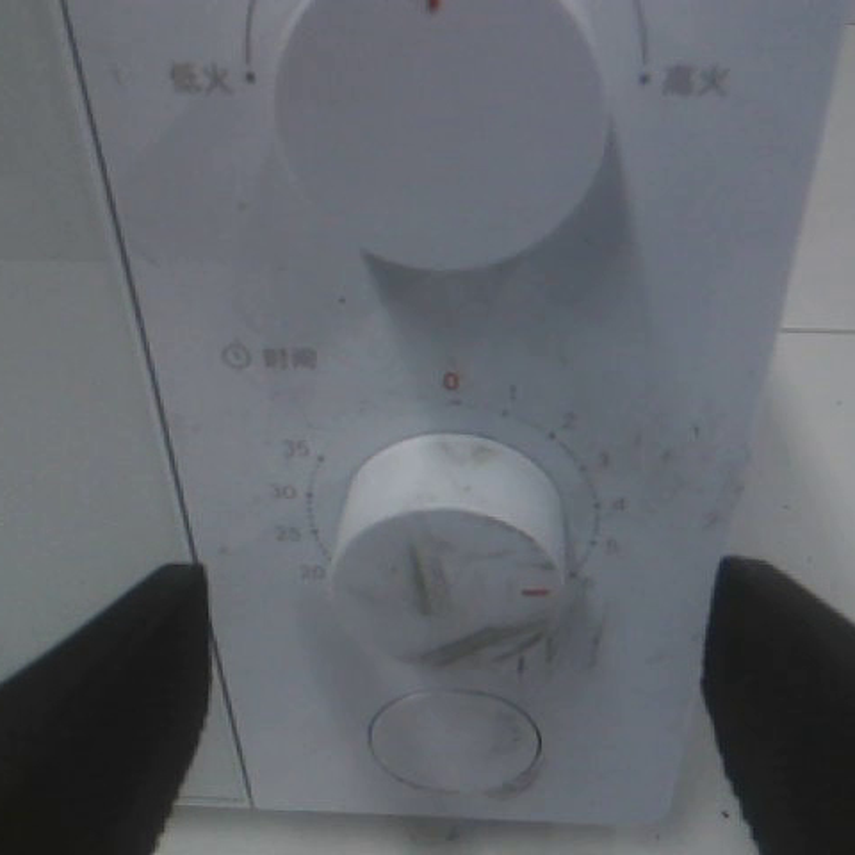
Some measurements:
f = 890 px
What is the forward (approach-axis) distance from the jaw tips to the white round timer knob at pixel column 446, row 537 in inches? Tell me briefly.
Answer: I'd say 0.6 inches.
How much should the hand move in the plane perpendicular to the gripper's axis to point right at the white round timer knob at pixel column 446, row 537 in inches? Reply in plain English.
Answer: 0.1 inches to the left and 0.2 inches up in the end effector's frame.
